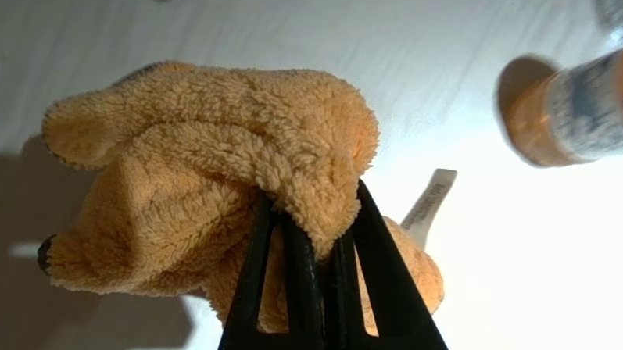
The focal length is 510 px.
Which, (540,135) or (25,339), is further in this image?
(540,135)

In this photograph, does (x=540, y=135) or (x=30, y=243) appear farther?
(x=540, y=135)

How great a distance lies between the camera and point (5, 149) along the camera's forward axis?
0.286 m

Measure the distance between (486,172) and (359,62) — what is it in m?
0.124

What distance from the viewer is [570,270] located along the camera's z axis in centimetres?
39.9

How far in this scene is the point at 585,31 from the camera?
0.434 meters

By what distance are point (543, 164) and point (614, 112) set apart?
0.294 ft

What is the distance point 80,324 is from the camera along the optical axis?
0.937 feet

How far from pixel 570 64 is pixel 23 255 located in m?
0.419

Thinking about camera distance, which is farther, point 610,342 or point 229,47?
point 610,342

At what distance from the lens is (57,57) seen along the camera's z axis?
0.988 feet

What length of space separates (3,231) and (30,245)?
0.017 metres

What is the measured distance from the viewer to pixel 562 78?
0.348 meters

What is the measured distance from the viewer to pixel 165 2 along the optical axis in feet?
1.073

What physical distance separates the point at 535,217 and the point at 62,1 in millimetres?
360

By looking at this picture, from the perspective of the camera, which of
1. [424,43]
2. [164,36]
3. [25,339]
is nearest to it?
[25,339]

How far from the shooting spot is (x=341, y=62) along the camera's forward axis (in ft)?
1.185

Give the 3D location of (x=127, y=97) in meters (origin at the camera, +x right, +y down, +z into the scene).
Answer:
(-0.053, -0.022, 0.142)

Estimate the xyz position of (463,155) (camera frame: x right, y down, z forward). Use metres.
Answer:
(0.109, -0.014, 0.382)

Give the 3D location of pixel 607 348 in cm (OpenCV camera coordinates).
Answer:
(22.4, 13.3, 40.0)

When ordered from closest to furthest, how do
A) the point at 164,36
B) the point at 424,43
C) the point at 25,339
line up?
the point at 25,339
the point at 164,36
the point at 424,43

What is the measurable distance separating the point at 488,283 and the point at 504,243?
32mm

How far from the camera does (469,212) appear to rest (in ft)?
1.236
